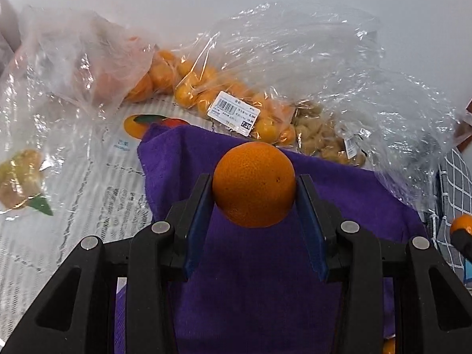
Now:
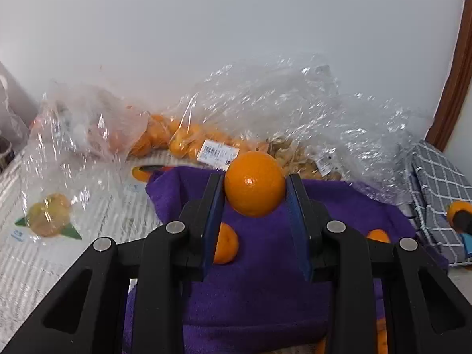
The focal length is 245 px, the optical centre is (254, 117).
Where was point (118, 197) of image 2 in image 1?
[102, 159]
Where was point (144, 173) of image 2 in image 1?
[140, 126]
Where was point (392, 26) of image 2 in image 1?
[449, 8]
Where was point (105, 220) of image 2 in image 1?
[83, 189]
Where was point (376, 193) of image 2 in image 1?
[400, 192]
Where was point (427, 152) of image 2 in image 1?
[452, 155]
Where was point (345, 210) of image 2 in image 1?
[367, 203]
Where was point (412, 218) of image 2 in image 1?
[424, 224]
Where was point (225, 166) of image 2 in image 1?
[240, 129]
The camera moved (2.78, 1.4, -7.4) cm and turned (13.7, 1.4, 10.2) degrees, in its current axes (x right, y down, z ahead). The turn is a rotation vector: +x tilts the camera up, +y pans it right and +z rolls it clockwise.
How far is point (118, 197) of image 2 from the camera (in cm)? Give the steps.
Same point in image 1: (102, 159)
Lens distortion: too large to triangulate
Depth by eye ~ 25.9 cm
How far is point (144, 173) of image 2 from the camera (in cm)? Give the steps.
Same point in image 1: (140, 126)
Lens distortion: too large to triangulate
Depth by eye ~ 31.1 cm
